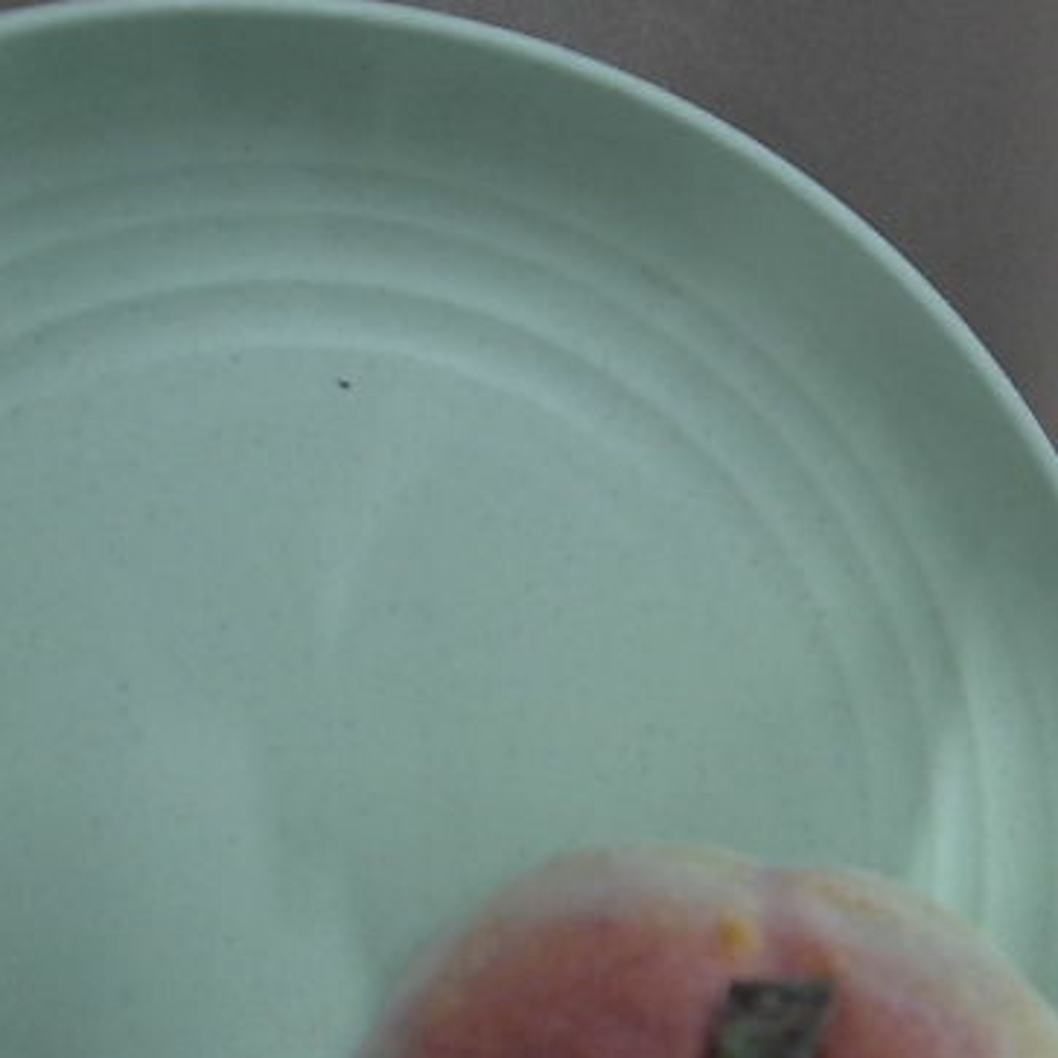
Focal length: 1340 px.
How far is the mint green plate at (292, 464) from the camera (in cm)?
17.7
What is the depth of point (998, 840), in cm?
18.7
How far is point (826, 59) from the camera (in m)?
0.198
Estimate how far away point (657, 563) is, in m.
0.189
